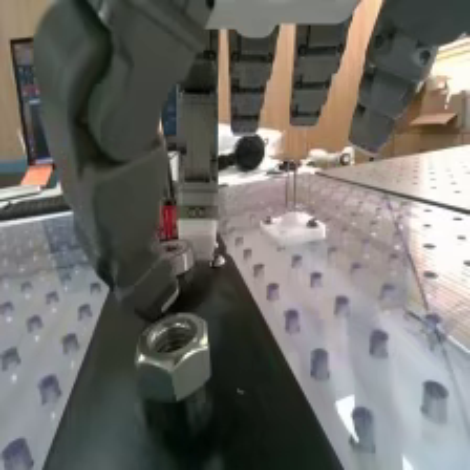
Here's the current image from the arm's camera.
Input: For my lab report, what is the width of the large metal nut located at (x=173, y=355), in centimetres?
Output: ~1.8 cm
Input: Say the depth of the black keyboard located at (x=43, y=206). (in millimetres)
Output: ~800 mm
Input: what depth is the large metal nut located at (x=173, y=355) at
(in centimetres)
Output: ~7.0 cm
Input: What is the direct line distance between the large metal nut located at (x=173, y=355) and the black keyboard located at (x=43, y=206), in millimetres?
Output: ~906 mm
